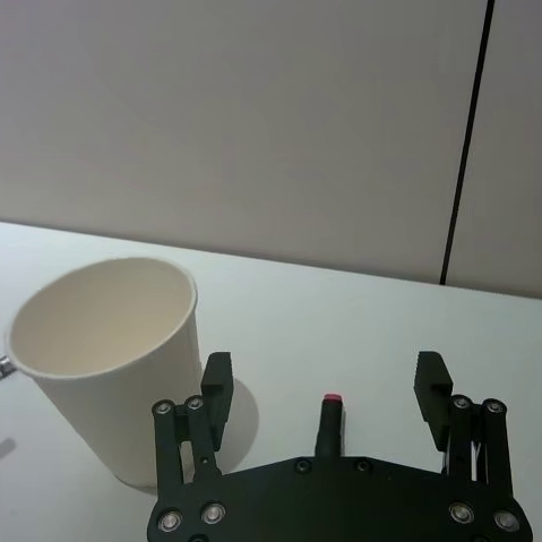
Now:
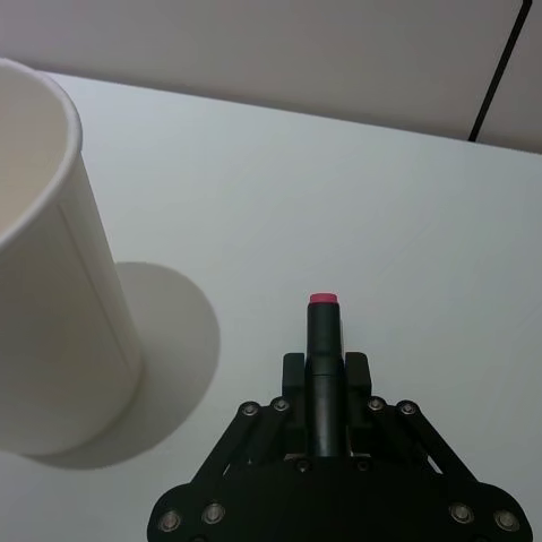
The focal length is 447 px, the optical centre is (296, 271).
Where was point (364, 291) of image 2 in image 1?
[359, 388]
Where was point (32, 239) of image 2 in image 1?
[177, 339]
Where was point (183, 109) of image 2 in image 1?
[238, 266]
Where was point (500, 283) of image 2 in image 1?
[457, 383]
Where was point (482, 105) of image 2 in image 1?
[445, 259]
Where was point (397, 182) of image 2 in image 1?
[385, 314]
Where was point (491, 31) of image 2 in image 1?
[439, 215]
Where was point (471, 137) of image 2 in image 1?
[441, 281]
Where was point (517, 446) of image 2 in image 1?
hidden
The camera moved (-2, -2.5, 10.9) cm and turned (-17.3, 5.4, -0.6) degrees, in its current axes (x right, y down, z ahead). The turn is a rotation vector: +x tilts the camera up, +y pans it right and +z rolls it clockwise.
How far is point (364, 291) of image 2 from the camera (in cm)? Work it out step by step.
Same point in image 1: (359, 388)
Lens distortion: small
Without the rotation = (359, 388) rotated by (17.3, -5.4, 0.6) degrees = (314, 250)
Shift in x = 314 - 364 = -50 px
Pixels from centre = 314 - 296 = 18 px
Depth = (focal length * move right - pixels from centre * move ahead) / shift = (447 * (-2) - 18 * 10.9) / (-50) = (-894 - 196.2) / (-50) = -1090.2 / (-50) = 21.8 cm
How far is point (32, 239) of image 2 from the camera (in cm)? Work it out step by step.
Same point in image 1: (177, 339)
Lens distortion: small
Without the rotation = (177, 339) rotated by (17.3, -5.4, 0.6) degrees = (130, 201)
Shift in x = 130 - 32 = 98 px
Pixels from centre = 130 - 296 = -166 px
Depth = (focal length * move right - pixels from centre * move ahead) / shift = (447 * (-2) - (-166) * 10.9) / 98 = (-894 - (-1809.4)) / 98 = 915.4 / 98 = 9.3 cm
